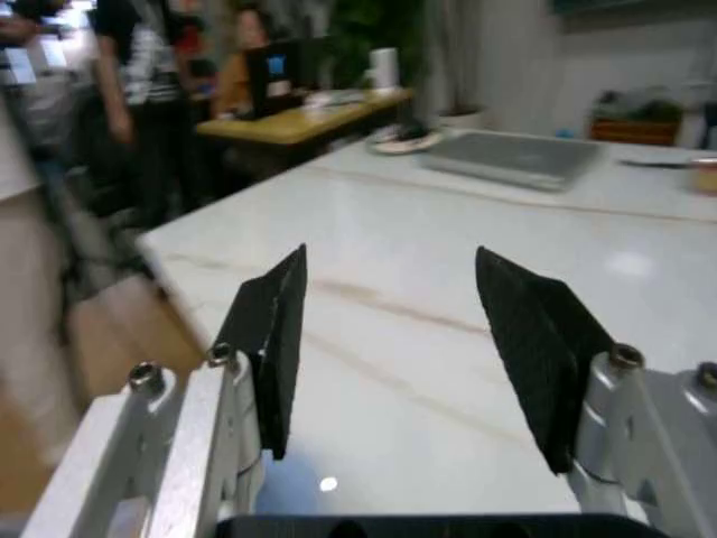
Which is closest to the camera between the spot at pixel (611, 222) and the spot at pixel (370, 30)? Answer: The spot at pixel (611, 222).
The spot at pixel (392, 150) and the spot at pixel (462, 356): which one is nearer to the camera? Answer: The spot at pixel (462, 356).
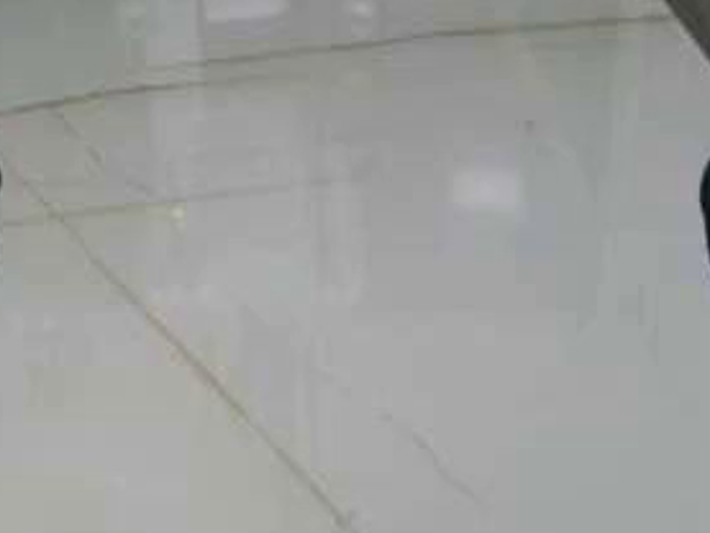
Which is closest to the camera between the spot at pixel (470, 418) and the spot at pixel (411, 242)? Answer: The spot at pixel (470, 418).
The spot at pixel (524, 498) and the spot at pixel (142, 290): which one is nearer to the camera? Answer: The spot at pixel (524, 498).
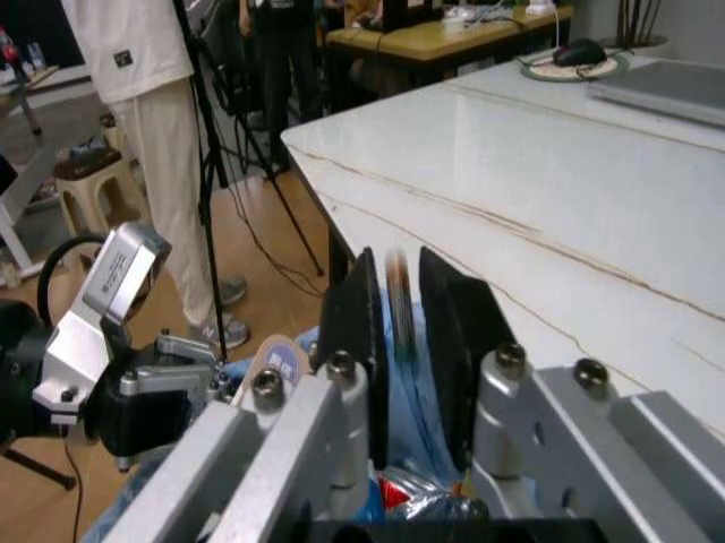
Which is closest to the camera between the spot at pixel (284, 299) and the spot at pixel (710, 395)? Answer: The spot at pixel (710, 395).
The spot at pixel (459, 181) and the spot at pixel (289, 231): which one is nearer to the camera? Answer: The spot at pixel (459, 181).
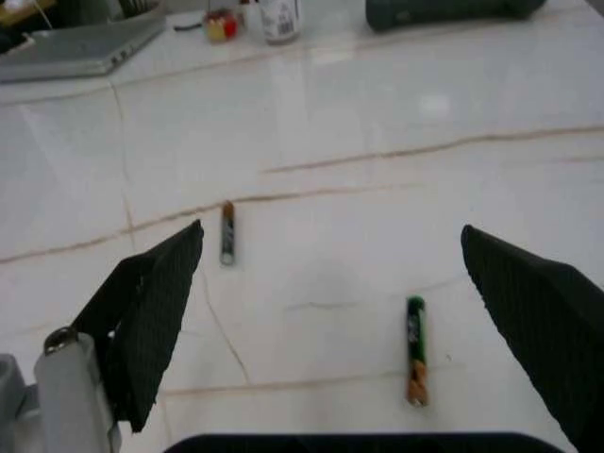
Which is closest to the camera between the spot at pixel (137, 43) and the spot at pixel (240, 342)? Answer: The spot at pixel (240, 342).
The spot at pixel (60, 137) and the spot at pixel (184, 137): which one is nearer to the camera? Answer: The spot at pixel (184, 137).
